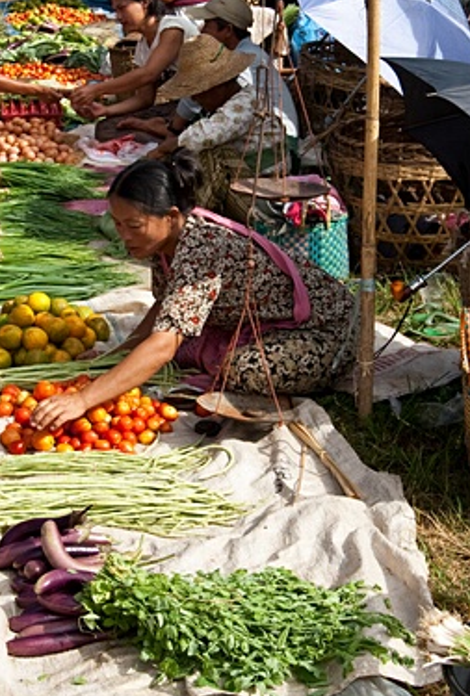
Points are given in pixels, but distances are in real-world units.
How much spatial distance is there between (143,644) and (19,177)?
4.18 metres

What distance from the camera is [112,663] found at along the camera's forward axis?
3302 mm

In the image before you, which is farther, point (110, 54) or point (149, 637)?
point (110, 54)

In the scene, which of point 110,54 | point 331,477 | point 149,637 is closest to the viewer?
point 149,637

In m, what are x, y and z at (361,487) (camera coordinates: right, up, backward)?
(0.41, -0.45, -4.09)

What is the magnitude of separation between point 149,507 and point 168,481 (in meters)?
0.17

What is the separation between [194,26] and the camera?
281 inches

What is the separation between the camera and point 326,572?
3.66 metres

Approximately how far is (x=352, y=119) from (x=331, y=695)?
3480 millimetres

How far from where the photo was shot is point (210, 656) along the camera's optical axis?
314 centimetres

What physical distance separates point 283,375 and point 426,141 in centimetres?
104

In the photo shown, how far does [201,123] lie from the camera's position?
5.89 metres

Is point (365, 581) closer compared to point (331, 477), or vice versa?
point (365, 581)

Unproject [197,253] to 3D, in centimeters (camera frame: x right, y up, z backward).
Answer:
(-13, 33, -424)

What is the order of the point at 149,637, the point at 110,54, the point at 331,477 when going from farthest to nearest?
the point at 110,54, the point at 331,477, the point at 149,637

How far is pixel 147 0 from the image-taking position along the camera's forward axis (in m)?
7.78

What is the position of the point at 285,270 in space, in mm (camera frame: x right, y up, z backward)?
(181, 283, -4473)

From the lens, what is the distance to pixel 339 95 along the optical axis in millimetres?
6436

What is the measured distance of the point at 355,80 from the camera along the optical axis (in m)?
6.24

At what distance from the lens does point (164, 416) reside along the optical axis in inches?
175

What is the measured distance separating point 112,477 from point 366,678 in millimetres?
1175

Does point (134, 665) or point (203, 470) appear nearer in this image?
point (134, 665)

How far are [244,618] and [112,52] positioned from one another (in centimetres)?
625
